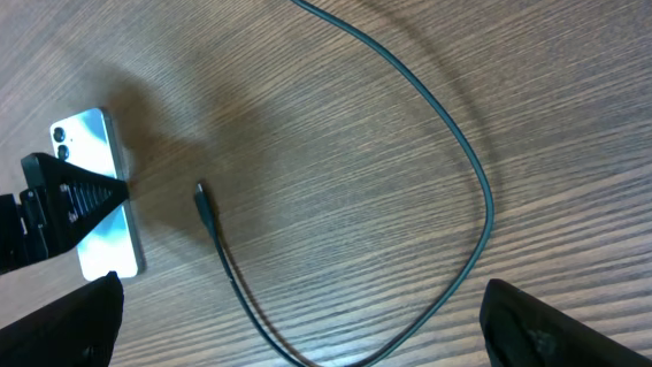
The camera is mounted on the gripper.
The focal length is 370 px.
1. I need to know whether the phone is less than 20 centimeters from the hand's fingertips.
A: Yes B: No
B
